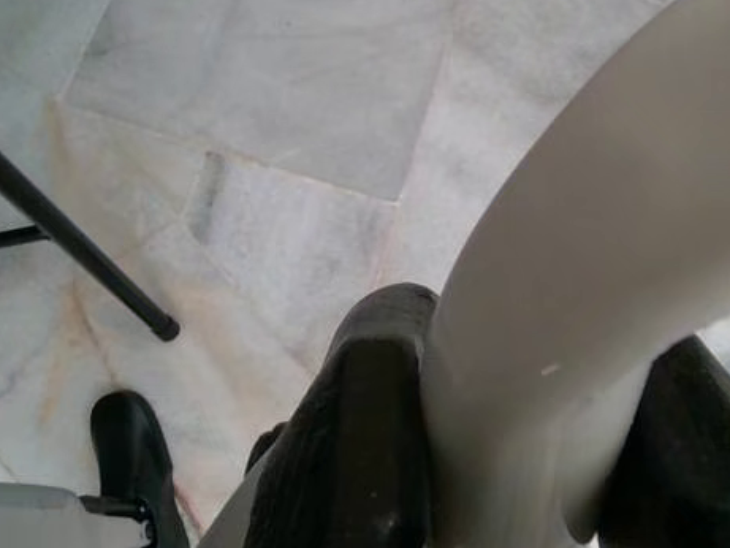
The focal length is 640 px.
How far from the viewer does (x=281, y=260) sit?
0.660 m

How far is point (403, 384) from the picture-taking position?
0.211ft

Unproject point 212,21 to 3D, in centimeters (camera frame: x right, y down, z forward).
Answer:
(-15.9, -26.6, 68.1)

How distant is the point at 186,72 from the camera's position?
0.681 meters

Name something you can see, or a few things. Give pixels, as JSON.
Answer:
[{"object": "thick curved cream handle", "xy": [686, 160]}]

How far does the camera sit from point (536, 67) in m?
0.643

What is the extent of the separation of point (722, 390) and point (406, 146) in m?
0.605

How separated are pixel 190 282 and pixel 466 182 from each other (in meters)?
0.297

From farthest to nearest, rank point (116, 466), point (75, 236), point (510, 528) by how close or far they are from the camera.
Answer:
1. point (116, 466)
2. point (75, 236)
3. point (510, 528)

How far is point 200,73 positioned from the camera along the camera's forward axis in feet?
2.227

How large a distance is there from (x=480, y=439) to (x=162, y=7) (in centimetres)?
73.1

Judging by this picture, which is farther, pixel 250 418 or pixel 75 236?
pixel 250 418

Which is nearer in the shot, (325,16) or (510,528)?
(510,528)

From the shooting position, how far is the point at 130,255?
67.3 cm

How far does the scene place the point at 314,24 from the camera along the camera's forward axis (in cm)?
66.8

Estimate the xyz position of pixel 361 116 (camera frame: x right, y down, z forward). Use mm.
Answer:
(-3, -161, 657)

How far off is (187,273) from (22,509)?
294 millimetres

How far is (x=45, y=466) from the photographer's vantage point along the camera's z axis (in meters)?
0.679
